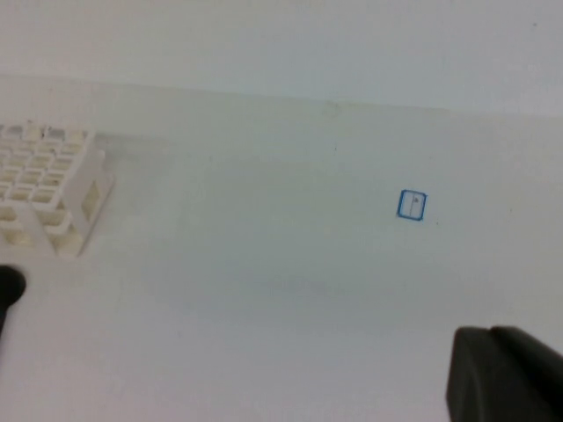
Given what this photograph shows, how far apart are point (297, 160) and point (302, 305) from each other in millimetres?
185

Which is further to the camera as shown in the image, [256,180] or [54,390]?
[256,180]

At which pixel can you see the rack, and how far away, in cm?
[53, 198], 45.3 cm

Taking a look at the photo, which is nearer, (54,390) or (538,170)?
(54,390)

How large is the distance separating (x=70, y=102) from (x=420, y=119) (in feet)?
1.366

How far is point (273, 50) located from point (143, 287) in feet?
1.027

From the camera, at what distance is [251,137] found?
2.000 ft

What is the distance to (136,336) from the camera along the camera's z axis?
444 millimetres

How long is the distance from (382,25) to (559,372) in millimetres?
547

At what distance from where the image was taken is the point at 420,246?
51.8 centimetres

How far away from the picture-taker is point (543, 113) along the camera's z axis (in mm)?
657

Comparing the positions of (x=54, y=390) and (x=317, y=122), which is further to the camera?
(x=317, y=122)

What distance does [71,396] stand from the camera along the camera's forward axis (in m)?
0.410

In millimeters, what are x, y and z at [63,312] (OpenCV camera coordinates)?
(-179, 82, 456)

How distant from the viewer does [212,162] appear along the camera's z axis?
0.581 metres

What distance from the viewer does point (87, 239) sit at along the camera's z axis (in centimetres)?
50.6

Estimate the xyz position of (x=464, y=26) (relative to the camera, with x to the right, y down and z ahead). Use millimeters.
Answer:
(204, -205, 576)

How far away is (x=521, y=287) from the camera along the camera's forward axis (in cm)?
49.1
